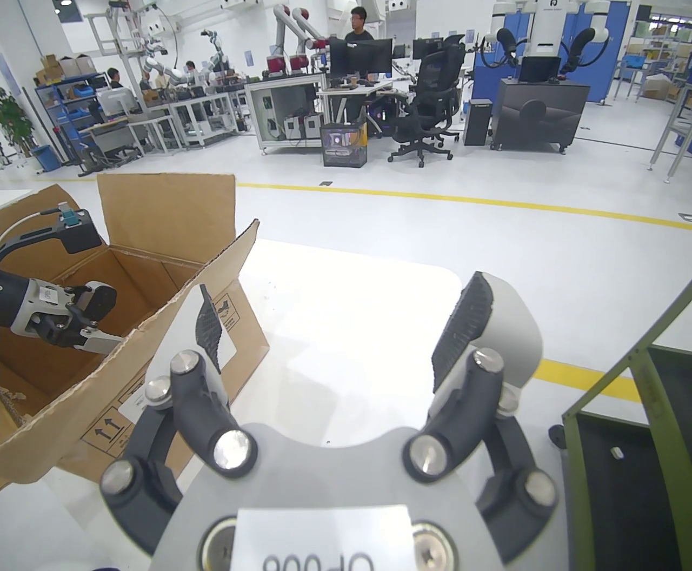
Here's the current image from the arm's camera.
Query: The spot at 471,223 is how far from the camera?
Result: 72.2 inches
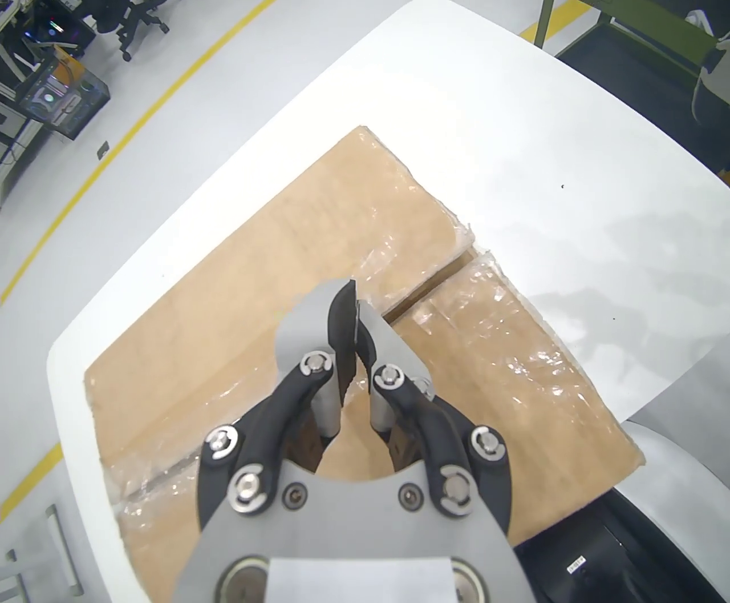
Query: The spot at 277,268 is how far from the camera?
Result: 7.5 inches
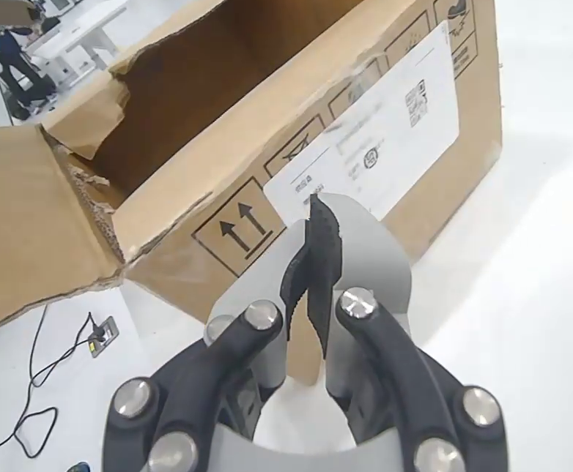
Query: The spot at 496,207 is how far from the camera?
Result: 9.3 inches
